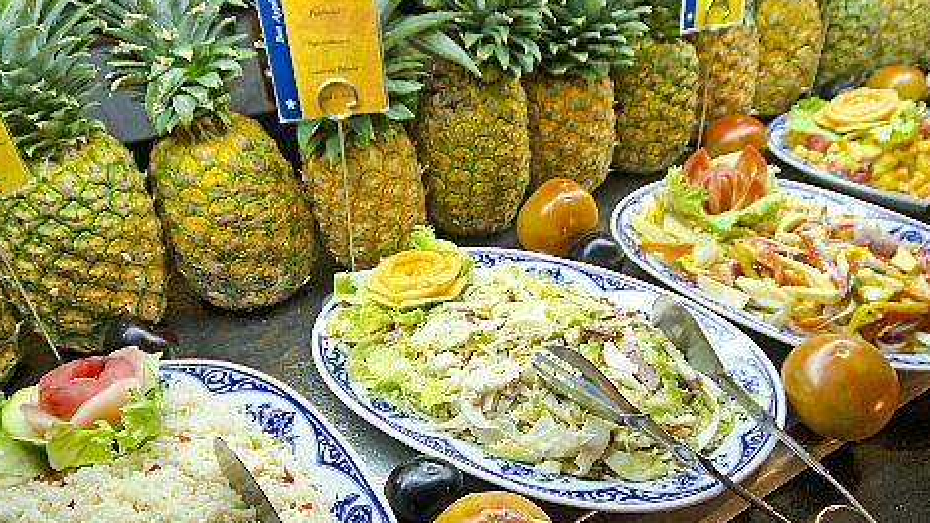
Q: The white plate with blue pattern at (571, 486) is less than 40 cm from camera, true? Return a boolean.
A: False
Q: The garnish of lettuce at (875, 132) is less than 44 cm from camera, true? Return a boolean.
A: False
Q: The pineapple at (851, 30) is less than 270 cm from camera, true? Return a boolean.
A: True
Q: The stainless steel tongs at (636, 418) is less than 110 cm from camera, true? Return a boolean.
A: True
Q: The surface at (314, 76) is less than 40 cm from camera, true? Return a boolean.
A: False
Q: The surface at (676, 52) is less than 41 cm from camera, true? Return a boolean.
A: False
